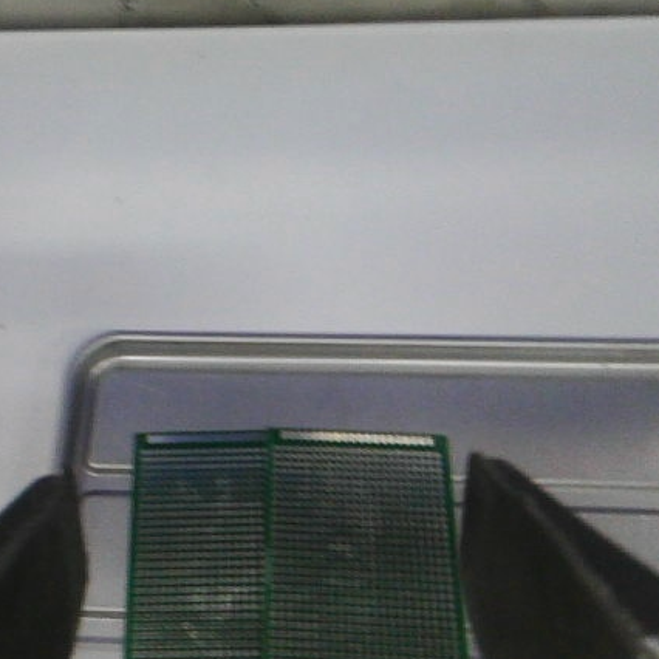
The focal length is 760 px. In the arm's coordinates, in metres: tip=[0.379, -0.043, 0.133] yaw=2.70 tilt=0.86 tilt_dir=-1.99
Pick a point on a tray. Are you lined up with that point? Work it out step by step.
Tray: pixel (635, 429)
Going straight down, the gripper lands at: (290, 628)
Error right in the image ≈ 0.115 m
Error up in the image ≈ 0.059 m
Image right, in the arm's axes = (cos(yaw), sin(yaw)) = (cos(2.70), sin(2.70)) = (-0.904, 0.427)
Image up, in the arm's axes = (-sin(yaw), cos(yaw)) = (-0.427, -0.904)
Move = error right × image right + error up × image up = 0.115 × (-0.904, 0.427) + 0.059 × (-0.427, -0.904) = (-0.129, -0.004) m
Target = tip + move = (0.379, -0.043) + (-0.129, -0.004) = (0.250, -0.047) m
Distance to move = √((-0.129)² + (-0.004)²) = 0.129 m
Lined up (within 0.02 m)? 0.129 ≥ 0.02, so no
